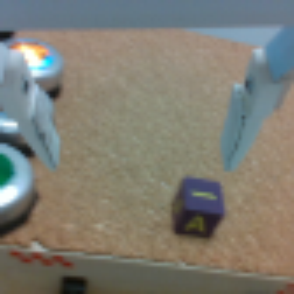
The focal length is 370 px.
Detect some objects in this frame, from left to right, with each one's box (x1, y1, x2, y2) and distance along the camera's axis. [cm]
- silver round button: [0, 144, 35, 231], 27.9 cm
- silver round button: [7, 38, 63, 91], 37.2 cm
- purple letter cube: [172, 178, 224, 238], 29.7 cm

